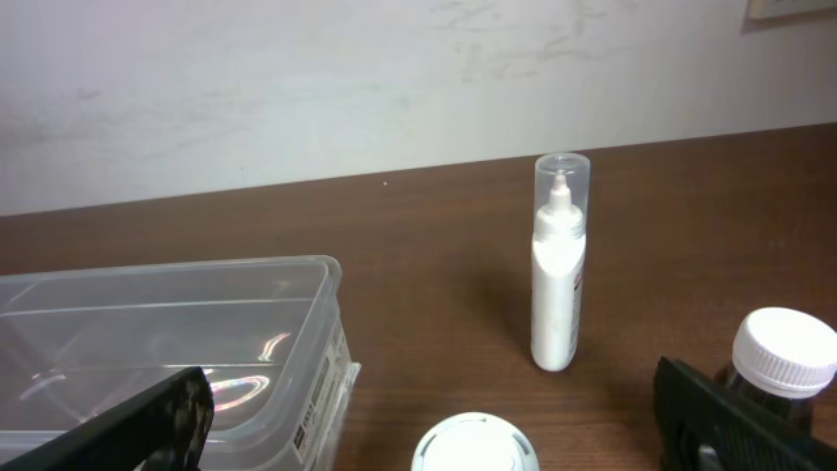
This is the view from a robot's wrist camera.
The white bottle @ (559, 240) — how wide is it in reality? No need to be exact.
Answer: 3 cm.
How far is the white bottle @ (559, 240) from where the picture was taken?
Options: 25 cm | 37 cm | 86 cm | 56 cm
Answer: 25 cm
